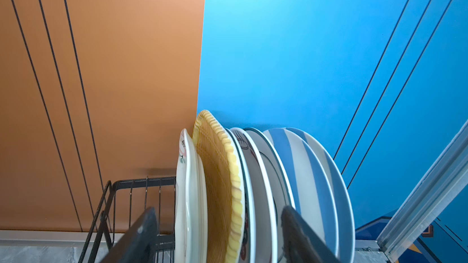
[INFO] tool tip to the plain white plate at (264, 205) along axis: 0.055 meters
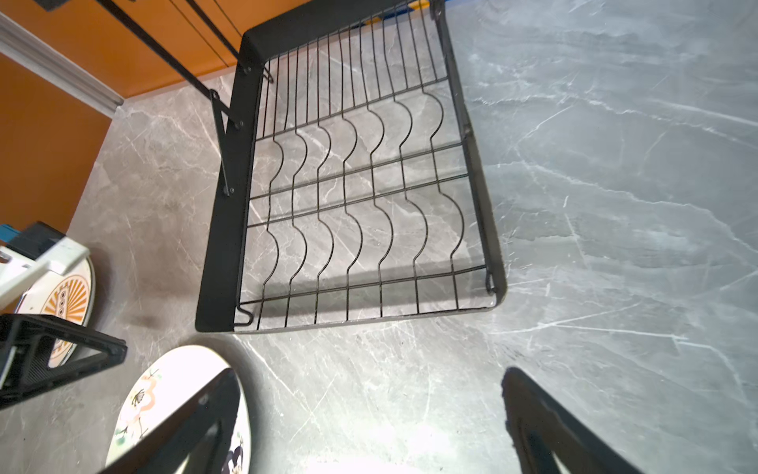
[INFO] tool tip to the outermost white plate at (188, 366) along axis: 0.163 meters
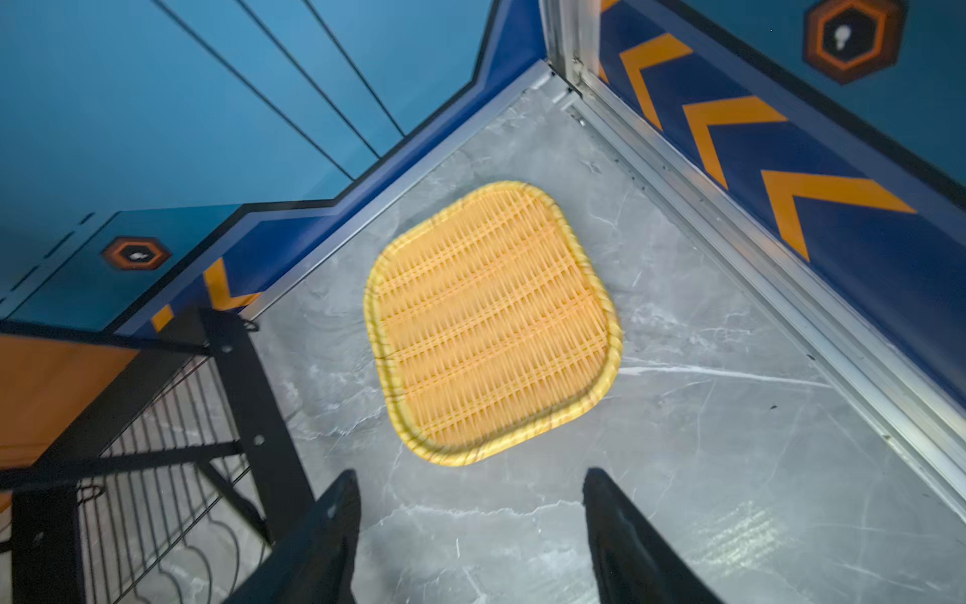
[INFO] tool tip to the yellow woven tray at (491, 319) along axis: 0.199 meters
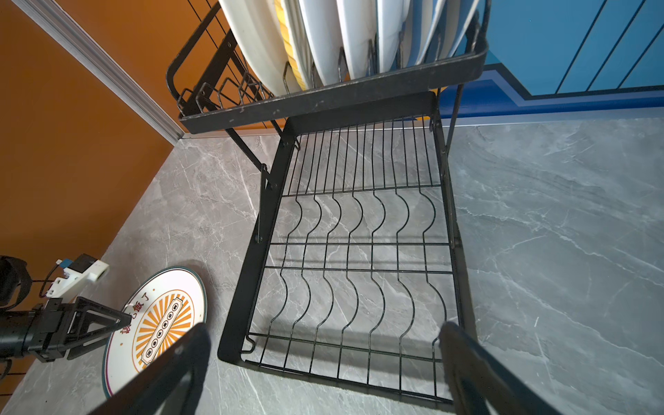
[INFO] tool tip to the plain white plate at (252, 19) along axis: 0.134 meters
